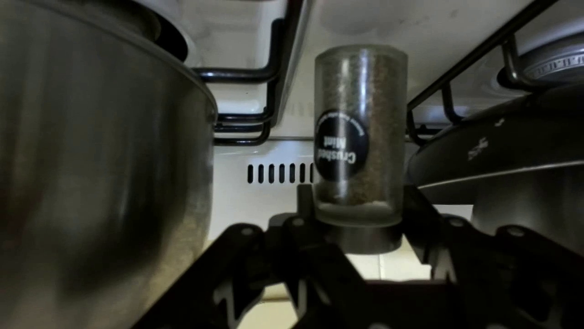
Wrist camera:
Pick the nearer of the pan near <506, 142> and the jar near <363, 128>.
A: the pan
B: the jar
B
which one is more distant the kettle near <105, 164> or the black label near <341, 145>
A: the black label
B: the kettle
A
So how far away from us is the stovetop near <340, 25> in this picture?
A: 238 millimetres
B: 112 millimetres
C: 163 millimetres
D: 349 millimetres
C
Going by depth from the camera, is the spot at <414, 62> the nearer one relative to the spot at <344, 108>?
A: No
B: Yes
A
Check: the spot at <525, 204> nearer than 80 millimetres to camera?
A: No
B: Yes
A
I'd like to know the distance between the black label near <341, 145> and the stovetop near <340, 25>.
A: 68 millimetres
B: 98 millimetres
A
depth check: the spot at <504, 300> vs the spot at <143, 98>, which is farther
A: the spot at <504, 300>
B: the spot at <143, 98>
B
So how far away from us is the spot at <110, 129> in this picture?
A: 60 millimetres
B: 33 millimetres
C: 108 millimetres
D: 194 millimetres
C
